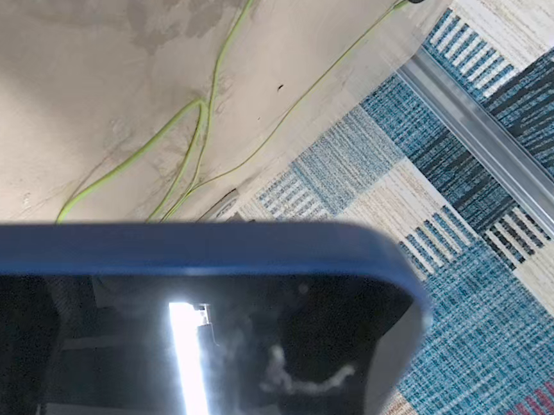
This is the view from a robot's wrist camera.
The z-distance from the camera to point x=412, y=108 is 69.9cm.
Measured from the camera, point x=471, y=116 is 67.4cm away.
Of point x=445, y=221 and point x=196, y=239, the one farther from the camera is point x=445, y=221.
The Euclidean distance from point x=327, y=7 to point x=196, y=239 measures 25.0cm.
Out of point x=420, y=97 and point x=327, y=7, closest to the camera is point x=327, y=7.
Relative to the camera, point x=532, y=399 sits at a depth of 65.4cm.
